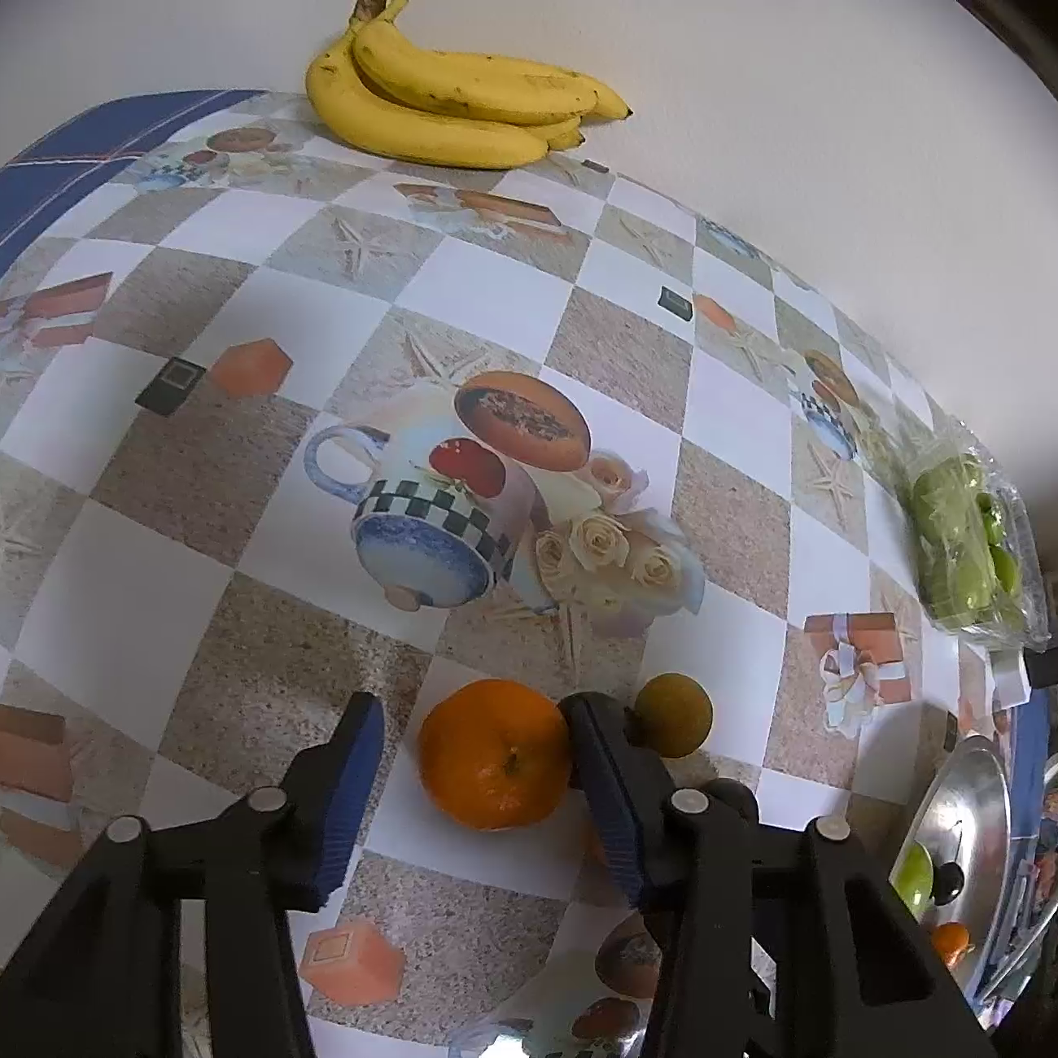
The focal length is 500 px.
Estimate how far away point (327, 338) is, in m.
0.170
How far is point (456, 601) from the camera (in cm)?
15.1
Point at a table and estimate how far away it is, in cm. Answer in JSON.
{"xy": [83, 570], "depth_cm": 12.6}
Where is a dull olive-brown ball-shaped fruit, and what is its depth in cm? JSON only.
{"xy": [674, 715], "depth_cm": 13.6}
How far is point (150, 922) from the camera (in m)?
0.050
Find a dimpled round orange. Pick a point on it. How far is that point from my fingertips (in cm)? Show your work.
Where the fingertips would meet: at (472, 703), depth ≈ 13.1 cm
Dimpled round orange: at (496, 753), depth ≈ 10.9 cm
Forward = object depth − fingertip depth = 10.9 − 13.1 = -2.2 cm
Right of the fingertips ≈ 0.6 cm
Down from the fingertips ≈ 0.7 cm
Distance = √(forward² + right² + down²) = √((-2.2)² + 0.6² + 0.7²) = 2.4 cm
